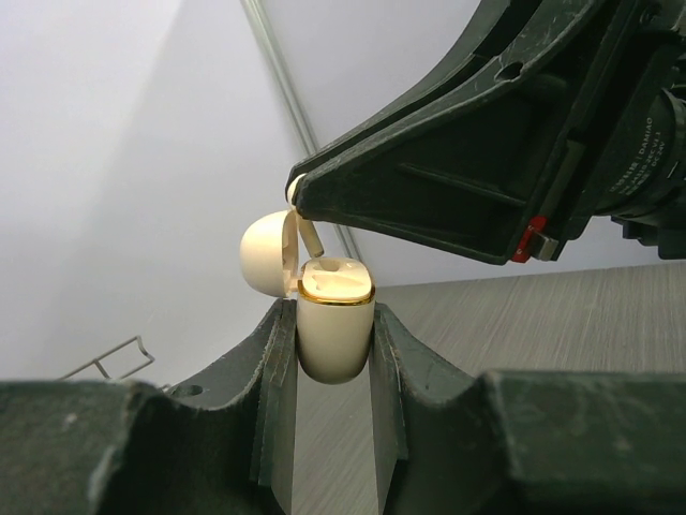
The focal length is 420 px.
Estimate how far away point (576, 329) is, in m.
0.612
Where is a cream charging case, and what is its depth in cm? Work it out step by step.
Pixel: (334, 287)
Edge pixels: (268, 216), (364, 364)
Span in pixels = √((364 - 268)² + (364 - 216)²) = 176 px
Actual span ≈ 5.1 cm
Depth = focal length · actual span / span in pixels = 420 · 5.1 / 176 = 12.2 cm
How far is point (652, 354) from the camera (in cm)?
51.1
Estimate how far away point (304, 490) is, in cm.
51.8
